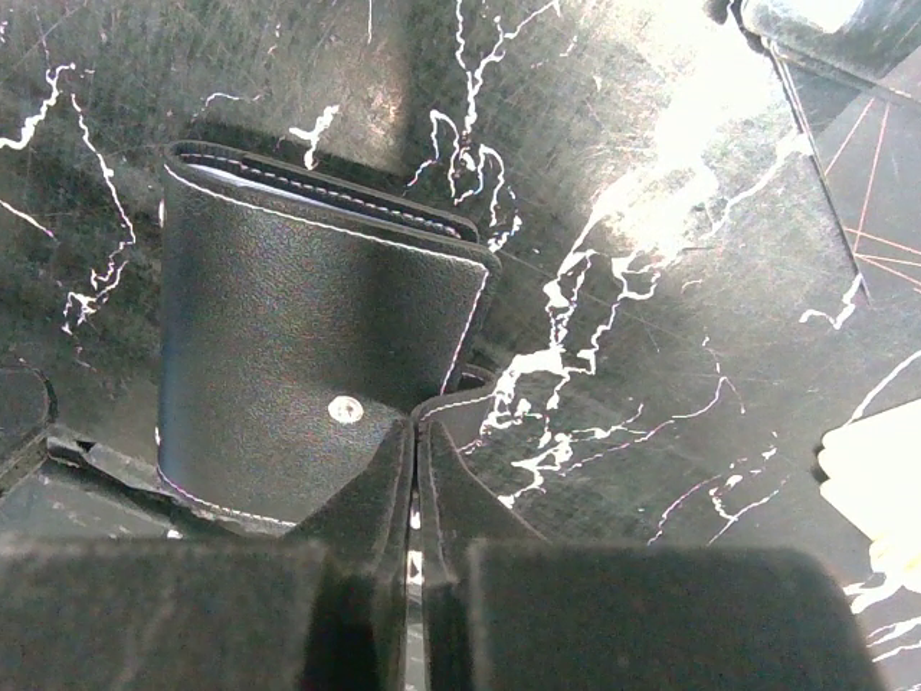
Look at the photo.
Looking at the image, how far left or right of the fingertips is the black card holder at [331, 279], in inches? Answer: 0.7 inches to the left or so.
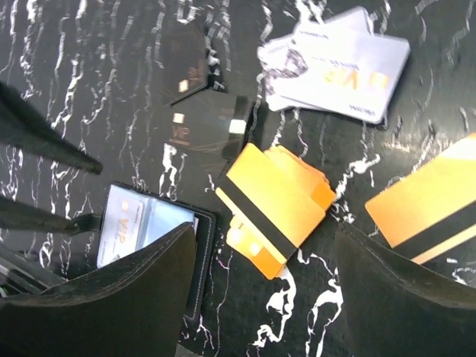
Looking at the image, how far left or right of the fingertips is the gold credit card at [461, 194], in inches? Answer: 5.0 inches to the right or so.
